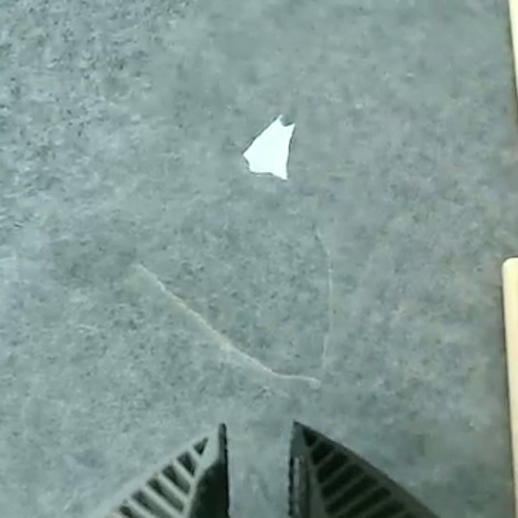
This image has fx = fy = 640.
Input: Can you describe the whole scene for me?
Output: The camera looks down at a mottled grey surface with a small, jagged white scrap on it and a thin, pale strand curving below the scrap. Two dark, ribbed gripper fingers reach in from the bottom edge. Pale, cream-coloured pieces that look like wood run along the right edge.
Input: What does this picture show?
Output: A torn-looking white scrap and a thin, pale curved strand lie on a mottled grey surface, with the dark ribbed tips of a gripper at the bottom edge.
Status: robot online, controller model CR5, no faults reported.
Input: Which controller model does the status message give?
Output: The controller model is CR5.
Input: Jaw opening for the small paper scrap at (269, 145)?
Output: 1.1 centimetres
